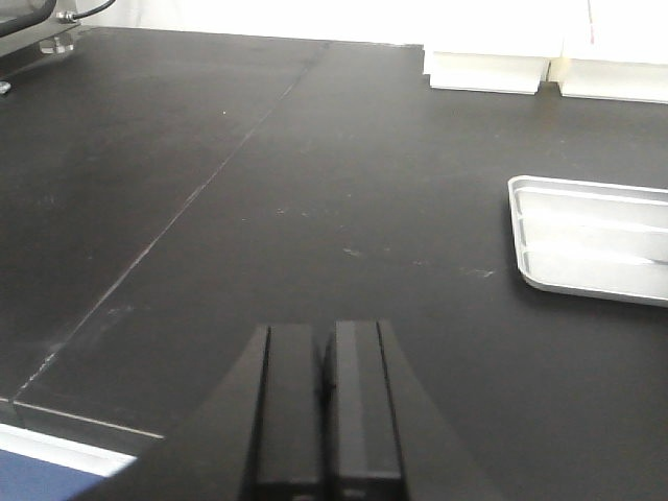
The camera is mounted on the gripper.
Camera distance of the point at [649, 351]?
301mm
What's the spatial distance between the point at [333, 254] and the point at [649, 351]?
206mm
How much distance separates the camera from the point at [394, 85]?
683mm
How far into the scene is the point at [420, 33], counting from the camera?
833mm
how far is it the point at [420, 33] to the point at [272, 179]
490mm
